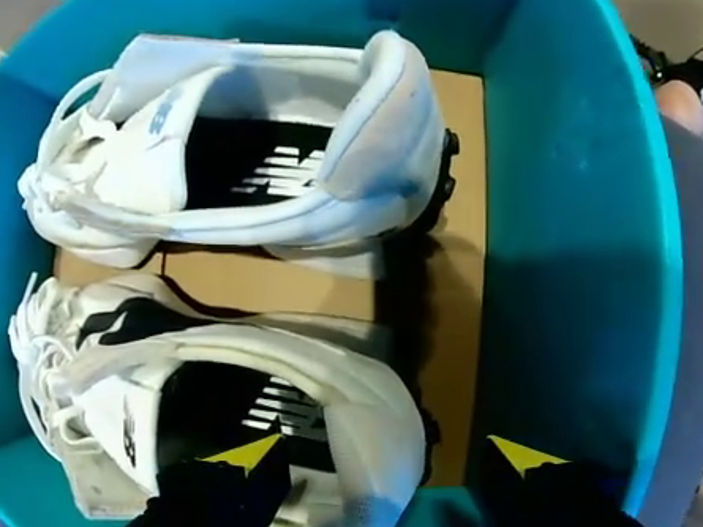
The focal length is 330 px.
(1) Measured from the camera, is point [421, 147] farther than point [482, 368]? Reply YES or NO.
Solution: NO
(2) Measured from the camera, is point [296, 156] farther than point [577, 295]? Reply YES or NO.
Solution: YES
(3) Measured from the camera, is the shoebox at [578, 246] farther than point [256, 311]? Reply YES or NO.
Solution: NO
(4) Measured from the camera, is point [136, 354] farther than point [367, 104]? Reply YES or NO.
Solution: YES
